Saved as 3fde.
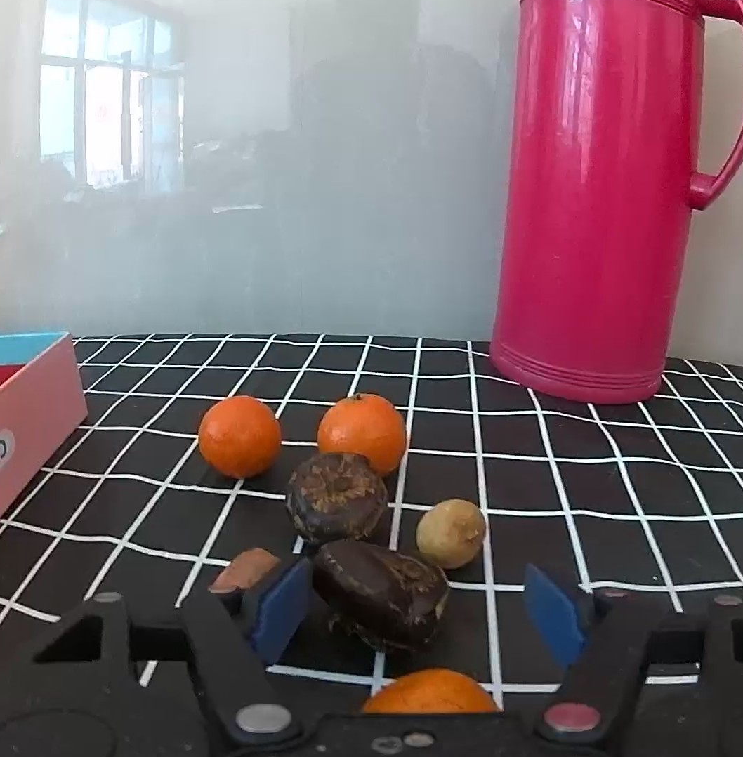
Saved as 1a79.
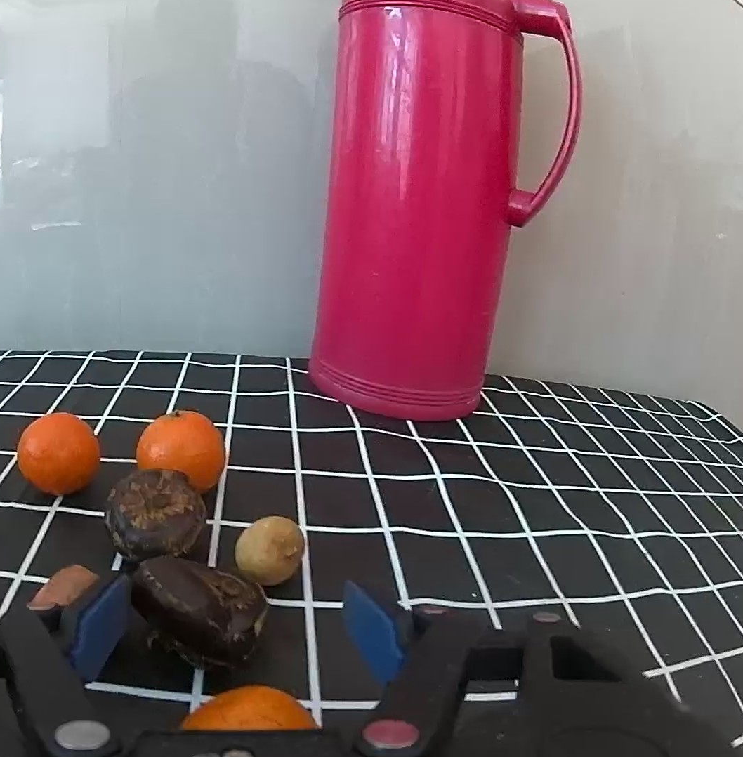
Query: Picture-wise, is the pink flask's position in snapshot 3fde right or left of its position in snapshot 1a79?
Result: right
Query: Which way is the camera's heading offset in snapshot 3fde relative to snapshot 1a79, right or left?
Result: left
